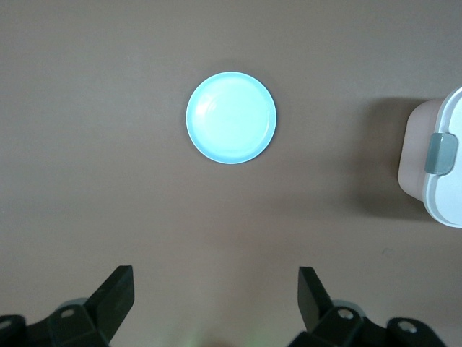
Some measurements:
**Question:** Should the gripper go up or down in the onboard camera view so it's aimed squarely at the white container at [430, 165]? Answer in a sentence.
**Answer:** In the wrist camera image, pointing straight at the white container requires the gripper to move up.

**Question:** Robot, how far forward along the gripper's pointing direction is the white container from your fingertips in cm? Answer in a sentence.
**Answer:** Along the gripper's pointing direction, the white container lies ahead of the fingertips by 28.6 cm.

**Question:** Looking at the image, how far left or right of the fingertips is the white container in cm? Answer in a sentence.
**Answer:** For the fingers to line up with the white container, the hand should shift 32.6 cm right.

